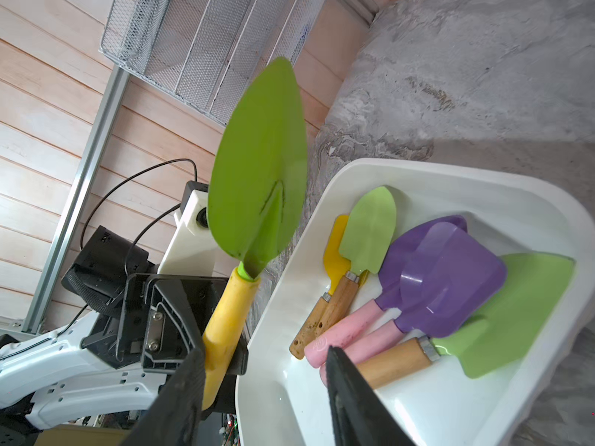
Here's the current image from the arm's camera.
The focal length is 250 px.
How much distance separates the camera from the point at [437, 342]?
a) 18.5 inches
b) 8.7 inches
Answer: b) 8.7 inches
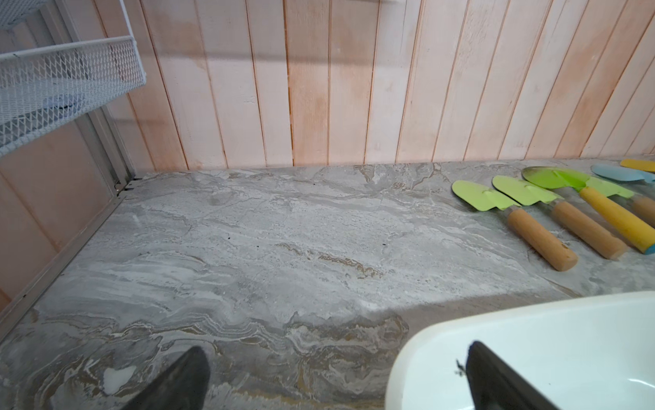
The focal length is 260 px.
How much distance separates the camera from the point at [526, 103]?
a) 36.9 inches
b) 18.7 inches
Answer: b) 18.7 inches
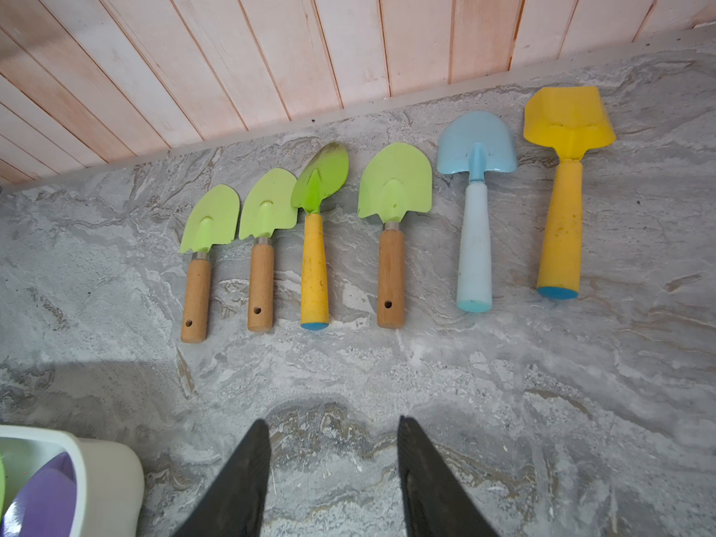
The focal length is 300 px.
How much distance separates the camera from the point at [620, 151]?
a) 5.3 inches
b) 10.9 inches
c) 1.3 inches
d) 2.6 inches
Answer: b) 10.9 inches
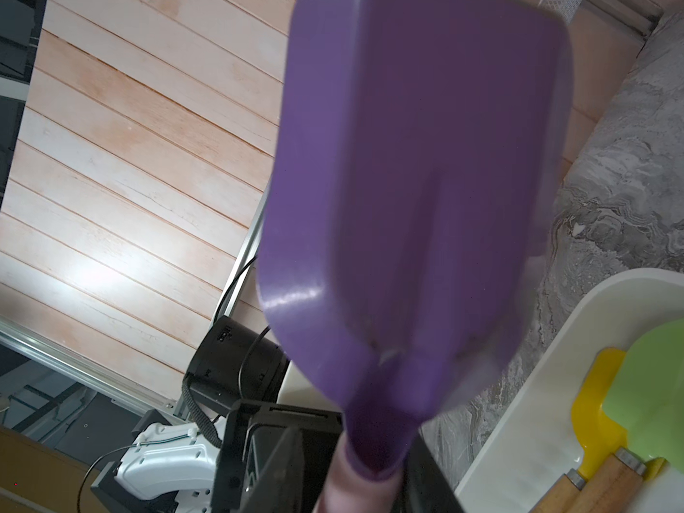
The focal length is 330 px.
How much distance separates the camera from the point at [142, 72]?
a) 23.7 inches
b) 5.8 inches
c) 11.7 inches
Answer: a) 23.7 inches
